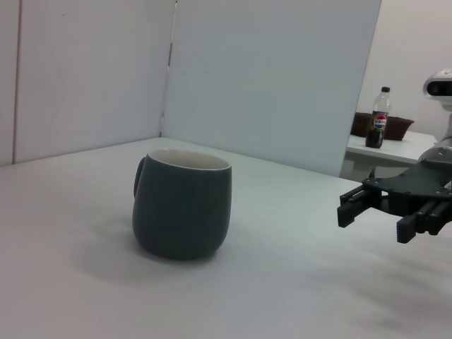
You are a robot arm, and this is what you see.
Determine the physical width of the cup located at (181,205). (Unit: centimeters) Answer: Around 9 centimeters
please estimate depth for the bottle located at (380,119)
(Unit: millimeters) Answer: Around 1671 millimeters
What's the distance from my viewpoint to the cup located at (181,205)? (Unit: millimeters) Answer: Around 377 millimeters
